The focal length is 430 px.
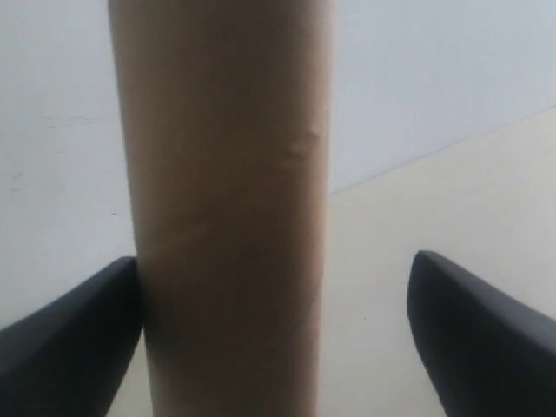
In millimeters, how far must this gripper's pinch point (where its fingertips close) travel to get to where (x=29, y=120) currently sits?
277

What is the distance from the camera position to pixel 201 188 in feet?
0.299

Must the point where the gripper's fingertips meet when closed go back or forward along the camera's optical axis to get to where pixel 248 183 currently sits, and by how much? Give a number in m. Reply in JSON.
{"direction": "back", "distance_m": 0.027}

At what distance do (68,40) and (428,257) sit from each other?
30.3 cm

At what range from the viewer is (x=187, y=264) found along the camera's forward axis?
0.319 ft

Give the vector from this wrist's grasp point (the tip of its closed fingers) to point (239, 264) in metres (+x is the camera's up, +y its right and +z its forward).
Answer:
(0.015, -0.010, -0.022)

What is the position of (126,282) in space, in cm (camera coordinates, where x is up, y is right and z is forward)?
(-2.3, -3.7, 10.6)

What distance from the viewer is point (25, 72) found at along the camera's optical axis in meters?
0.302

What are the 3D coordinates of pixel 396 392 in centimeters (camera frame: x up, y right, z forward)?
(-12.4, 7.4, 26.4)

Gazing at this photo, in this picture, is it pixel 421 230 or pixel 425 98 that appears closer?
pixel 421 230

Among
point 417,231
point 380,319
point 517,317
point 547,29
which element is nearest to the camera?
point 517,317

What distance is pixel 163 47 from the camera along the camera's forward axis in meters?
0.083

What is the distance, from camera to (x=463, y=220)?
444 millimetres

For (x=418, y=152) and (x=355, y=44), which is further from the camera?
(x=418, y=152)

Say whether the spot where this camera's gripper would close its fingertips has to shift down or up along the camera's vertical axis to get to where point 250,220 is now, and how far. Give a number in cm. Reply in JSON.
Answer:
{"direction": "up", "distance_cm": 2.5}

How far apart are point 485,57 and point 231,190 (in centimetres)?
63.3

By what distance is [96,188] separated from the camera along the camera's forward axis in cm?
35.8

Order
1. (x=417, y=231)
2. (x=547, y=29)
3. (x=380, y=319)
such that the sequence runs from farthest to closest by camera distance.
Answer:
1. (x=547, y=29)
2. (x=417, y=231)
3. (x=380, y=319)

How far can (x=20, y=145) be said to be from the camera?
315 millimetres

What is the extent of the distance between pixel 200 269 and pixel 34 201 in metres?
0.289

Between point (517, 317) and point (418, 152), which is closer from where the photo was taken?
point (517, 317)

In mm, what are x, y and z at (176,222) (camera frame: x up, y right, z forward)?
(-7, -22, 94)

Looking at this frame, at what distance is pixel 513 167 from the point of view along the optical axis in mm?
559

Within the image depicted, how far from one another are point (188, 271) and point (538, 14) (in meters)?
0.755

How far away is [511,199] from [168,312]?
0.472m

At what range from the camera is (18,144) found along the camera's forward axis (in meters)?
0.314

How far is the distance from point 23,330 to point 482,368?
86mm
